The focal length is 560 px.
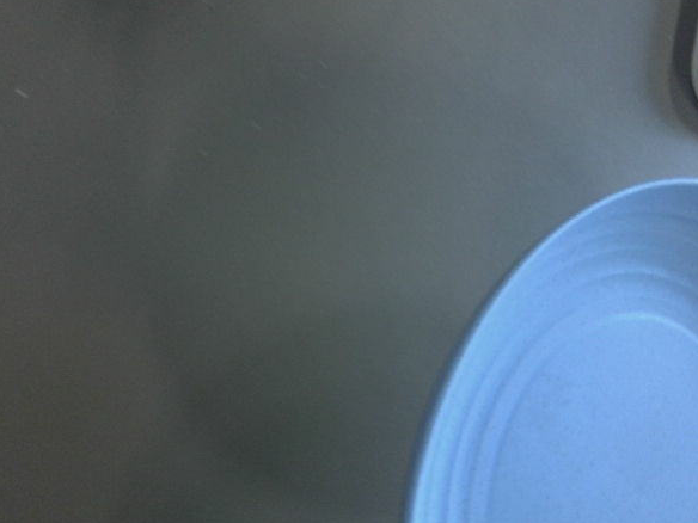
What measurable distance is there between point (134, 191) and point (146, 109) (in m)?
0.036

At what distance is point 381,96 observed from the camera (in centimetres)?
27.5

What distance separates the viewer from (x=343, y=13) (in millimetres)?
270

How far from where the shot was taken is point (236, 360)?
0.844 ft

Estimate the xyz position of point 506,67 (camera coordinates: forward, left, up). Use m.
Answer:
(0.293, -0.083, 0.102)

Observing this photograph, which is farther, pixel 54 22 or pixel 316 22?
pixel 316 22

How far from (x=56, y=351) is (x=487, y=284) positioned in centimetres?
20.6

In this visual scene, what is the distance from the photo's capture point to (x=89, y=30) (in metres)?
0.235

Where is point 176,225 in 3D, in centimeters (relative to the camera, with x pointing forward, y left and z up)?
(24.6, 7.6, 1.6)

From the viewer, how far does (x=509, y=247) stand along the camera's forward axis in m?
0.296

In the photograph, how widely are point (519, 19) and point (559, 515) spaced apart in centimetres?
24.0

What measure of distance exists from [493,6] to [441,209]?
10.9 cm

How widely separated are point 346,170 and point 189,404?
13.1 centimetres

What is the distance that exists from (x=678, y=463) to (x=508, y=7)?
0.756 feet

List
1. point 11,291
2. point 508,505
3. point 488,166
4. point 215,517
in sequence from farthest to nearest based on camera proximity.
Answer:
point 488,166
point 215,517
point 11,291
point 508,505

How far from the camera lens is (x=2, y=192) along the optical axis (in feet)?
0.749

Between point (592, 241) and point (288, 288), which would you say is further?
point (288, 288)

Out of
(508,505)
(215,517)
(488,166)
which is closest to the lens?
(508,505)

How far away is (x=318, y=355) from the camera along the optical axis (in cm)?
27.1

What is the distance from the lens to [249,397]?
0.260 m

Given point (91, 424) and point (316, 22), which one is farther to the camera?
point (316, 22)

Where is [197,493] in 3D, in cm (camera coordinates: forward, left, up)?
(25.3, 6.9, -10.6)

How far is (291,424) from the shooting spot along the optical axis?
26.7cm
